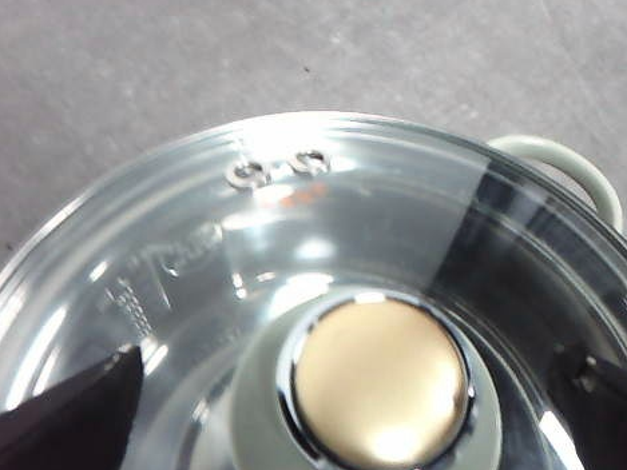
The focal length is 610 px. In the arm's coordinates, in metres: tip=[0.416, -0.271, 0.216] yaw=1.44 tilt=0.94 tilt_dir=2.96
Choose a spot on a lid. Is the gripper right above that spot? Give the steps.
Lid: pixel (400, 401)
Going straight down, the gripper lands at: (347, 376)
Offset right in the picture ≈ 0.013 m
Offset up in the picture ≈ -0.005 m
Picture right, in the arm's axes = (cos(yaw), sin(yaw)) = (cos(1.44), sin(1.44)) = (0.130, 0.991)
Picture up, in the arm's axes = (-sin(yaw), cos(yaw)) = (-0.991, 0.130)
Move = offset right × picture right + offset up × picture up = 0.013 × (0.130, 0.991) + (-0.005) × (-0.991, 0.130) = (0.007, 0.012) m
New position = tip + move = (0.416, -0.271) + (0.007, 0.012) = (0.423, -0.259) m
Distance to move = √(0.007² + 0.012²) = 0.014 m
Lined up (within 0.02 m)? 0.014 < 0.02, so yes
